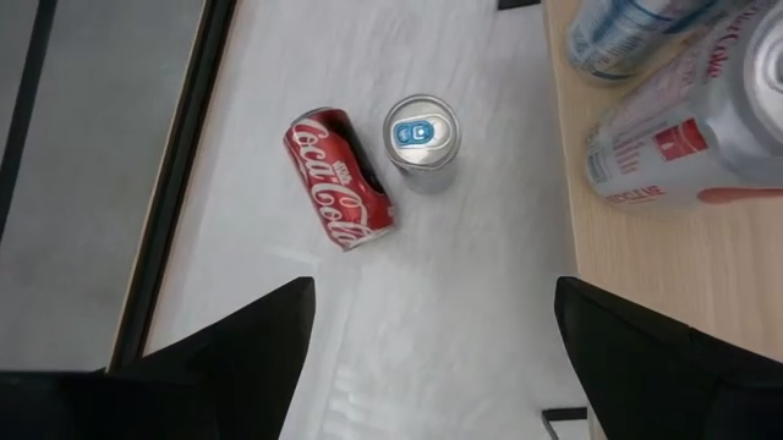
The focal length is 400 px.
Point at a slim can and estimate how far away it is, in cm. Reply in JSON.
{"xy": [620, 29], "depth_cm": 18.0}
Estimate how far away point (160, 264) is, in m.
0.42
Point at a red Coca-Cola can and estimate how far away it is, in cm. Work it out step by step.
Pixel: (349, 197)
Endpoints: (306, 113), (369, 239)
Size in the image = sqrt((369 - 306)**2 + (239 - 113)**2) = 141 px
Actual size ~ 12.2 cm
Depth = focal length * actual size / size in the image = 400 * 12.2 / 141 = 34.6 cm
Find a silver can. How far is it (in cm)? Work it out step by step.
Pixel: (422, 135)
Endpoints: (384, 143), (459, 143)
Size in the image = 459 - 384 = 75 px
Actual size ~ 4.9 cm
Depth = focal length * actual size / size in the image = 400 * 4.9 / 75 = 26.1 cm
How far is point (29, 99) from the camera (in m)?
1.42
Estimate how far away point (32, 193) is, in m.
1.42
